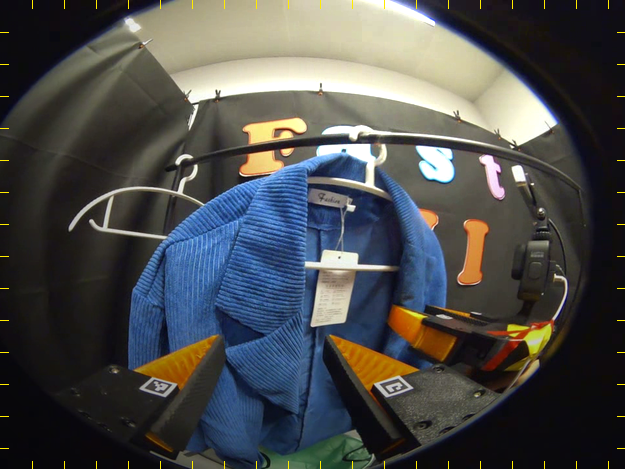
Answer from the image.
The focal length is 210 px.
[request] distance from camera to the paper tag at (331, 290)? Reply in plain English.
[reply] 21.1 cm.
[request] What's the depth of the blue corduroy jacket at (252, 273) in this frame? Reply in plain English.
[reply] The blue corduroy jacket at (252, 273) sits about 13.0 cm away.
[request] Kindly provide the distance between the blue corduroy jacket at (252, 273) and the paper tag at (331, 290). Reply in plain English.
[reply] The distance is about 10.7 cm.
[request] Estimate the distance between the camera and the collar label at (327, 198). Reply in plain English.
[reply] Around 20.7 cm.
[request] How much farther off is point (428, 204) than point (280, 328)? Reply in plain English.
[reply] I'd say 56.0 cm.
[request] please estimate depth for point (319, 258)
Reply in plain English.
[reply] 20.5 cm, roughly.
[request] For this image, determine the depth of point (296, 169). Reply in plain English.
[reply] Depth: 14.6 cm.
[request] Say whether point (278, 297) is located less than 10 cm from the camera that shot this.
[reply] no
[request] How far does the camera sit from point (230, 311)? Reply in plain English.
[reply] 12.3 cm, roughly.
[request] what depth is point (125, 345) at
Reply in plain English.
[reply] Estimated at 41.3 cm.
